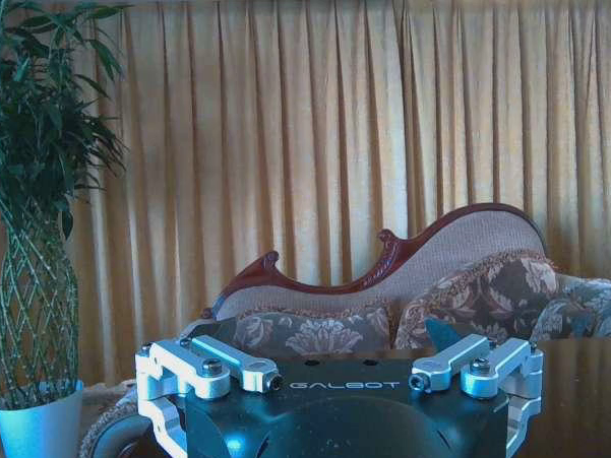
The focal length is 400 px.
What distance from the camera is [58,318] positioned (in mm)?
1765

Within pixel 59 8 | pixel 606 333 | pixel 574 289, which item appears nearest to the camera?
pixel 606 333

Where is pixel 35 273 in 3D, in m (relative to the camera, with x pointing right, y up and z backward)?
(-1.130, -0.187, -1.676)

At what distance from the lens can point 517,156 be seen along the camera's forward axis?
2.526 metres

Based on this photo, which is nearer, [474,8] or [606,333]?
[606,333]

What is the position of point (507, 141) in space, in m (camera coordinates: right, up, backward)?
(1.291, 0.558, -2.527)

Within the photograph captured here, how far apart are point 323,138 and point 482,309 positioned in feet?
4.416

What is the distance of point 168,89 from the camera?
94.60 inches

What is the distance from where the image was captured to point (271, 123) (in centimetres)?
243.5

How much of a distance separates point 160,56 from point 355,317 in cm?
190.0

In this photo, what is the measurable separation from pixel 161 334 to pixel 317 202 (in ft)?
4.059

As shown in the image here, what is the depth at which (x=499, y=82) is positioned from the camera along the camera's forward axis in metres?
2.512

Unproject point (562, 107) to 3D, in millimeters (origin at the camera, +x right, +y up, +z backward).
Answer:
(1651, 784, -2531)

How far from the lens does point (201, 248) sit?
245.8 cm

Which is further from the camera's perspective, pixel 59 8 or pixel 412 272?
pixel 59 8

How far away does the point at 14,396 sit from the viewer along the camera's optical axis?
1700 mm

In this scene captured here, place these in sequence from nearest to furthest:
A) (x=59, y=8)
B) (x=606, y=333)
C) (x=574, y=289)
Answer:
(x=606, y=333) → (x=574, y=289) → (x=59, y=8)

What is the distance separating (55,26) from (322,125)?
1.415 m

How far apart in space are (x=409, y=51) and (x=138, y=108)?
1.682 metres

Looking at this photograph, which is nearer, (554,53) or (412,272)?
(412,272)

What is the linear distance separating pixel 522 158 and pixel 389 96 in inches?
37.22

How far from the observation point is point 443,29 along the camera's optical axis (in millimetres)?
2486

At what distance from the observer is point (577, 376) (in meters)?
0.608
